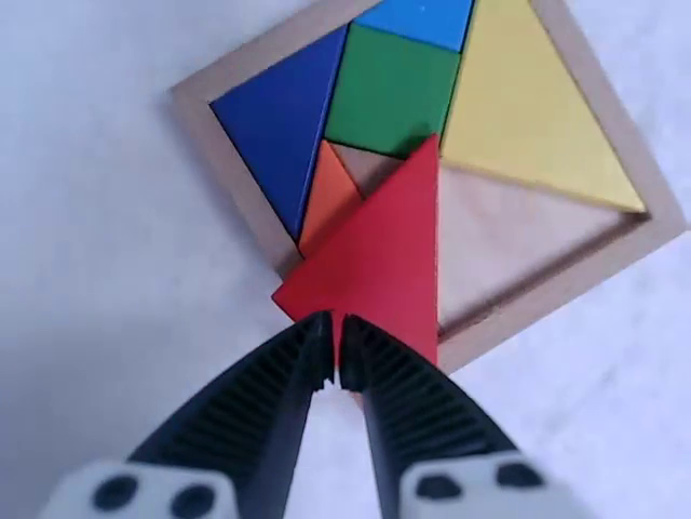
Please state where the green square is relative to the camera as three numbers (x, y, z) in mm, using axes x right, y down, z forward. (17, -52, 154)
